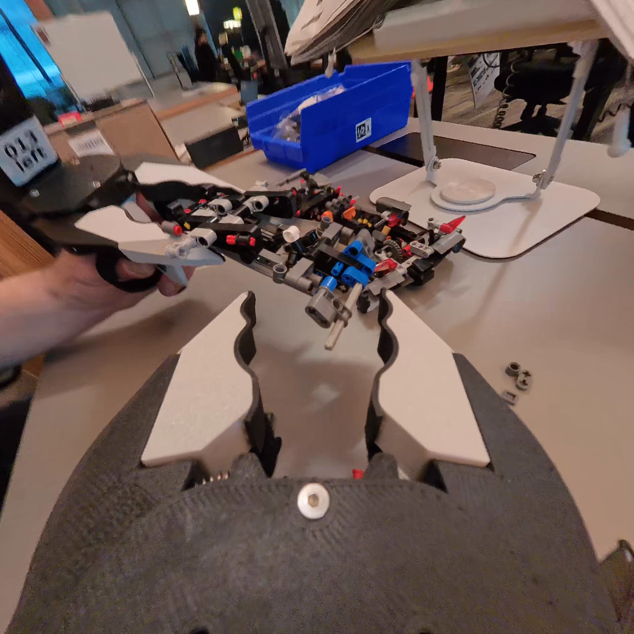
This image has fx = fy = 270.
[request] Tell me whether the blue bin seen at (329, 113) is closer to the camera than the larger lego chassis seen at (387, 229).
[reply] No.
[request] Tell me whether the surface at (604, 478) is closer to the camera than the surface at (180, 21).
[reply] Yes.
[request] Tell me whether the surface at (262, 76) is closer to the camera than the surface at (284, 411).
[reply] No.
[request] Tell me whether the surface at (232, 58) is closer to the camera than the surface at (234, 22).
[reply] Yes.
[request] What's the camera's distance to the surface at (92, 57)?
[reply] 310 cm.
